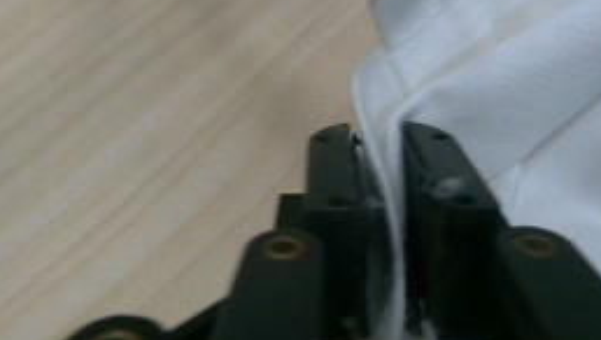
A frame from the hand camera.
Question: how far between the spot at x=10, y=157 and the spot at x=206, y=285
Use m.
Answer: 0.06 m

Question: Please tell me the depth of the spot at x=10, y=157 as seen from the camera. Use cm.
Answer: 14 cm

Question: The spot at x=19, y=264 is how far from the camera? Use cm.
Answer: 13 cm

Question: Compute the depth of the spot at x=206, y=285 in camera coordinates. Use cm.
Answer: 13 cm

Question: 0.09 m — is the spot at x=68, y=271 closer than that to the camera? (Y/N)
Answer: N

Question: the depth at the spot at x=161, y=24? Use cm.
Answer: 14 cm

